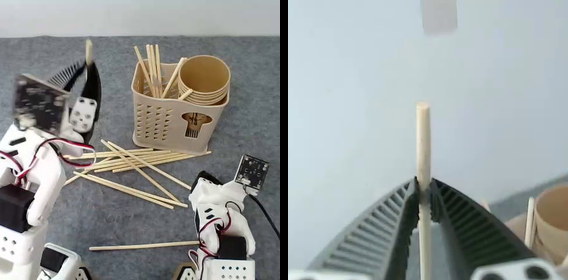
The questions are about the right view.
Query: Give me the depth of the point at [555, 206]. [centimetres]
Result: 30.1 cm.
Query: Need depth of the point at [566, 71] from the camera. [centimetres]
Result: 53.3 cm.
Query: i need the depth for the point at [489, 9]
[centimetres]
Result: 44.4 cm.
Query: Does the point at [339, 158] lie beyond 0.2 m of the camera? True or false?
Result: True.
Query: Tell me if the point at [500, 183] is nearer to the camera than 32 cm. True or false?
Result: False.
